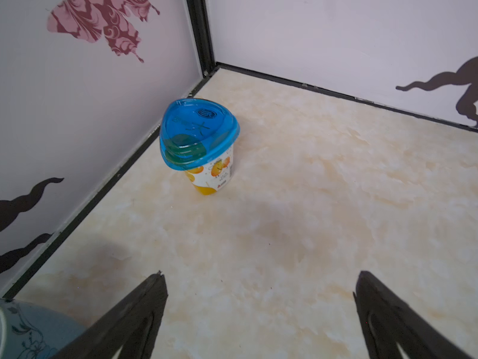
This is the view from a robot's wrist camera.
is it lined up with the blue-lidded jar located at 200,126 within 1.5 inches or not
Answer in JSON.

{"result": false}

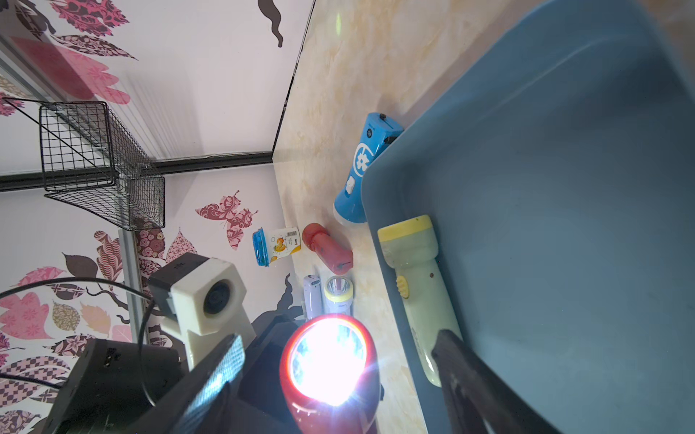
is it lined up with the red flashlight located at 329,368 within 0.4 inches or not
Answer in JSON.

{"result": false}

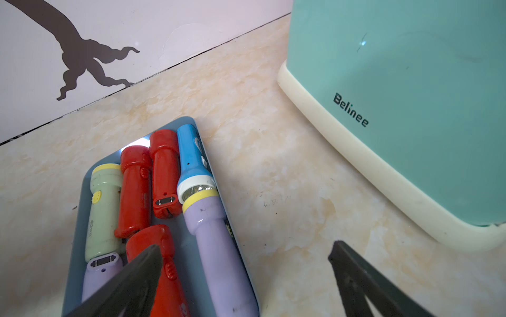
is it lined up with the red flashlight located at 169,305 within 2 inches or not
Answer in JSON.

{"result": false}

